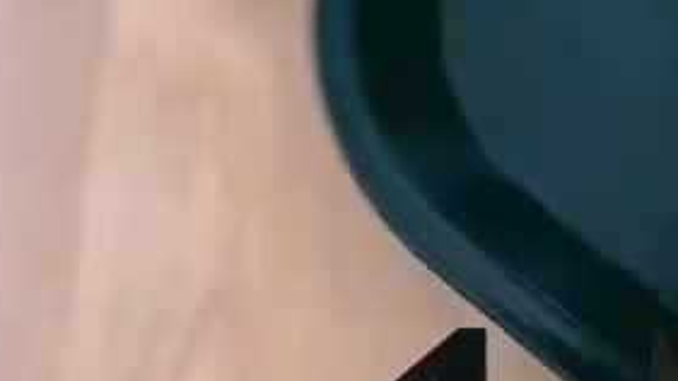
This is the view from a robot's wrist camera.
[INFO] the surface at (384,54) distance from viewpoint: 16.5 cm
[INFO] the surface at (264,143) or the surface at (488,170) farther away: the surface at (264,143)
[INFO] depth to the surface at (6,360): 20.2 cm
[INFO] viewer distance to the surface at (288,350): 17.4 cm
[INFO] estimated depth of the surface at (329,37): 16.8 cm
